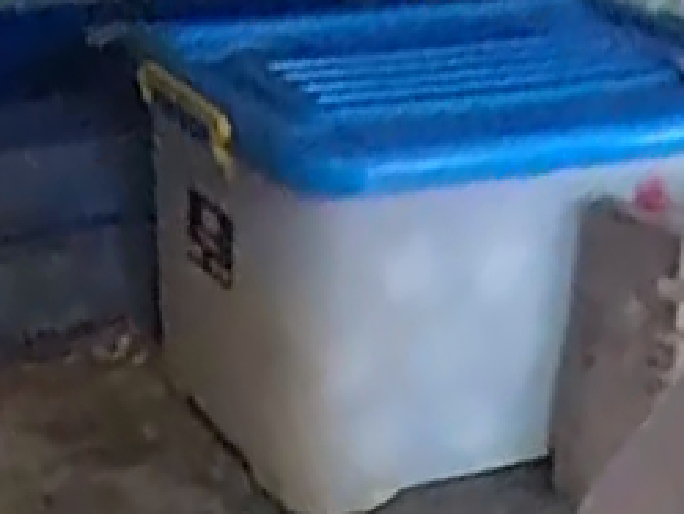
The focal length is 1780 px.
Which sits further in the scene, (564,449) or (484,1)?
(484,1)

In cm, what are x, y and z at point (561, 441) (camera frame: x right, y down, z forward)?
(19.0, 16.0, 156.6)

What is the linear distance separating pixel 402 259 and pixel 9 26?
0.764 meters

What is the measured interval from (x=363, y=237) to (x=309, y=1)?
98.8 cm

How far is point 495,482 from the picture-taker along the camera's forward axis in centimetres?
155.9

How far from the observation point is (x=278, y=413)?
155.7cm

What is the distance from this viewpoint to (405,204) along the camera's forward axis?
1.455 meters

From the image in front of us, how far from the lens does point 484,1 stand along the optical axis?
176.4cm

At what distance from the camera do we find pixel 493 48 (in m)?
1.681

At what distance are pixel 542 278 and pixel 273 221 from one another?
0.239 meters

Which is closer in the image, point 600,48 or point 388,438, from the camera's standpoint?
point 388,438

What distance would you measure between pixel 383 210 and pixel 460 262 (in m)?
0.086

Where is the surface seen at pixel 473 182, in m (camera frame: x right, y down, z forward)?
(0.109, -0.061, 1.482)

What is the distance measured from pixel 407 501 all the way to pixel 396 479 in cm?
2.2

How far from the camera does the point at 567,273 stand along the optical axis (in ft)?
5.022

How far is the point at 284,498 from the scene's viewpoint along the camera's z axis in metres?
1.555

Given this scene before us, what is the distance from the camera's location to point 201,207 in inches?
58.33

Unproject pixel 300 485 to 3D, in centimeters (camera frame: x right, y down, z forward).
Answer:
(-3.6, 19.8, 155.5)

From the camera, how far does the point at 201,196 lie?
1472mm

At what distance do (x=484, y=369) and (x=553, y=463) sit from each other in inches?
4.48

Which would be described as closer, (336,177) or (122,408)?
(336,177)
